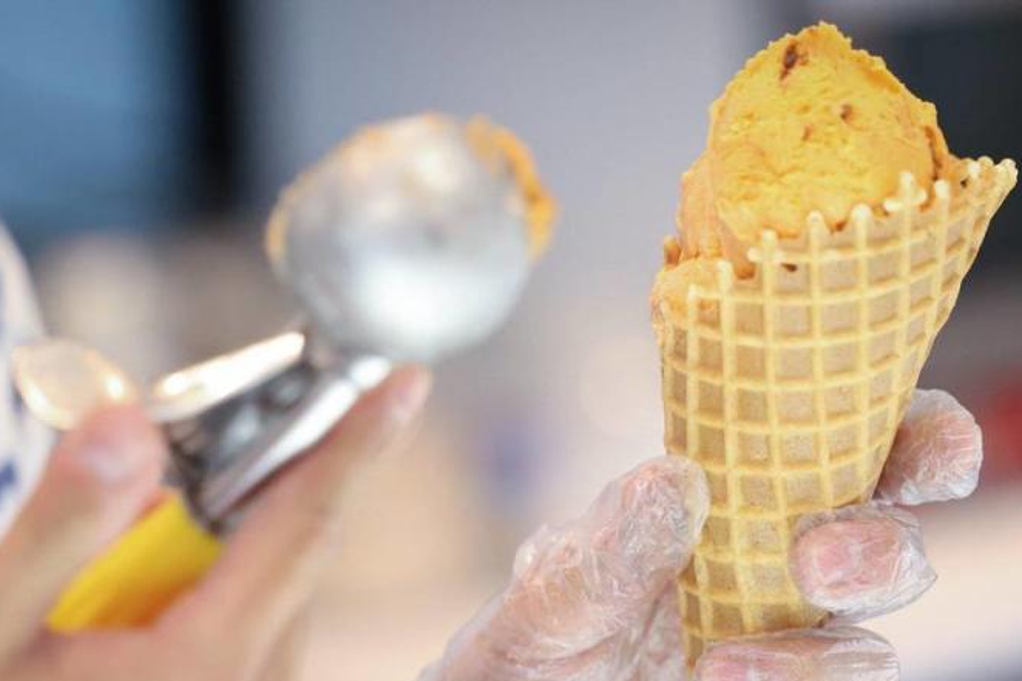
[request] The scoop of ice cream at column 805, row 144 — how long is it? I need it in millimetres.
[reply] about 49 millimeters
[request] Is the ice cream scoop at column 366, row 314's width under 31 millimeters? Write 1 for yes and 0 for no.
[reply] 0
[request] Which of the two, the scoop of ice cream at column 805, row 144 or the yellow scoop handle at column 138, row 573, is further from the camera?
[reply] the yellow scoop handle
